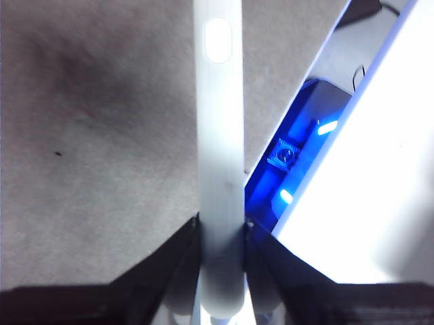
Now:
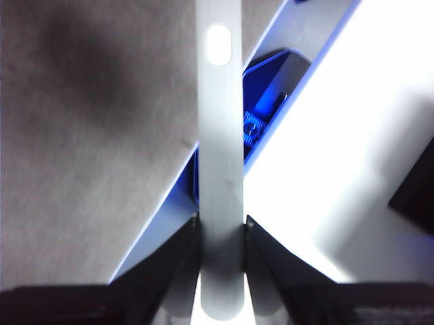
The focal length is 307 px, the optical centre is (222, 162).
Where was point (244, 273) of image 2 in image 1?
moved
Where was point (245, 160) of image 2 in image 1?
[299, 180]
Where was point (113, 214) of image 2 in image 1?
hidden
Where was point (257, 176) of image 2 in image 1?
[313, 195]
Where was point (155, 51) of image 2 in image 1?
hidden
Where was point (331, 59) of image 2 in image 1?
[377, 82]
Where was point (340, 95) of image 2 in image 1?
[388, 115]
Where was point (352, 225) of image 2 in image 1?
[411, 241]
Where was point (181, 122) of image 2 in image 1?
hidden
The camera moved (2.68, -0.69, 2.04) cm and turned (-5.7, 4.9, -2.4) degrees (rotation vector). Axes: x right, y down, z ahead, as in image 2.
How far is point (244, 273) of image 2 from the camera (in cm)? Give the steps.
Same point in image 1: it moved, so can't triangulate
Depth ≈ 12.0 cm
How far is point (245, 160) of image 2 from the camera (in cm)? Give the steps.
Same point in image 1: (299, 180)
Lens distortion: small
Corrected for the turn = (299, 180) rotated by (5.7, -4.9, 2.4) degrees = (271, 152)
Disparity in x = 271 - 245 = 26 px
Pixels from centre = 271 - 222 = 49 px
Depth = (focal length × move right - pixels from centre × move ahead) / disparity = (307 × 2.68 - 49 × 2.04) / 26 = (822.76 - 99.96) / 26 = 722.8 / 26 = 27.8 cm
